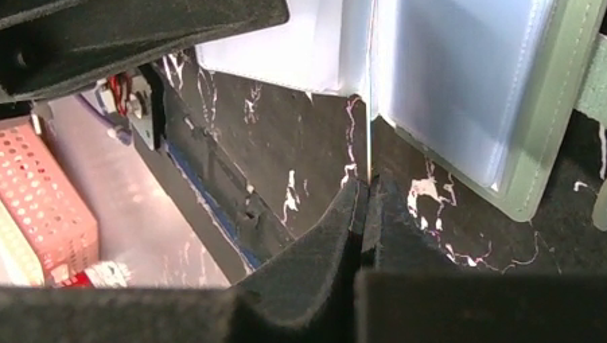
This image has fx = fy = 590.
<question>Which one is deeper in the image, the surface at column 582, row 26 or the surface at column 260, row 244?
Options: the surface at column 582, row 26 | the surface at column 260, row 244</question>
<answer>the surface at column 260, row 244</answer>
<question>What depth does the camera see the surface at column 462, row 248 at?
Options: 78 mm | 208 mm | 128 mm | 340 mm</question>
<answer>208 mm</answer>
<question>I'm trying to figure out how much farther back the surface at column 43, row 110 is than the surface at column 504, row 213. Any idea?
Options: 1410 mm | 958 mm | 2077 mm | 650 mm</question>
<answer>650 mm</answer>
<question>How much farther into the scene does the surface at column 354, row 89 lie than the surface at column 481, row 125?
Options: 35 mm | 17 mm | 8 mm</question>
<answer>35 mm</answer>
<question>How far does the surface at column 582, row 26 sit from the surface at column 43, row 110?
Options: 221 mm | 523 mm | 340 mm | 804 mm</question>
<answer>804 mm</answer>
